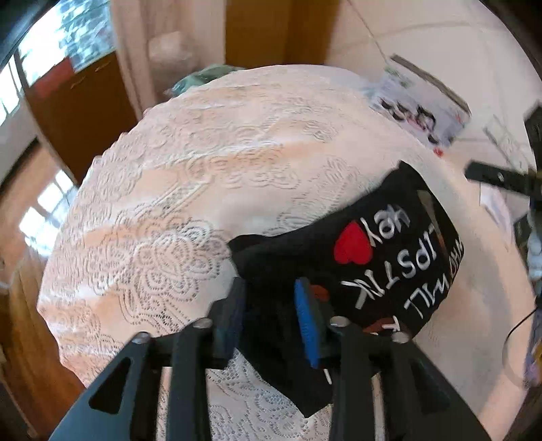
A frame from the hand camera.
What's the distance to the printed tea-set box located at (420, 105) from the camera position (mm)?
287 mm.
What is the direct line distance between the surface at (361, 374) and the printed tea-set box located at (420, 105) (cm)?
47.8 cm.
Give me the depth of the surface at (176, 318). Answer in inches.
6.8 in.
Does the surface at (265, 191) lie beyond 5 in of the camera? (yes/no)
Yes.
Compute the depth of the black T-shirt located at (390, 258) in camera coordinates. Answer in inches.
7.0 in.
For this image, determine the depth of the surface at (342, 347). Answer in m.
0.062 m.
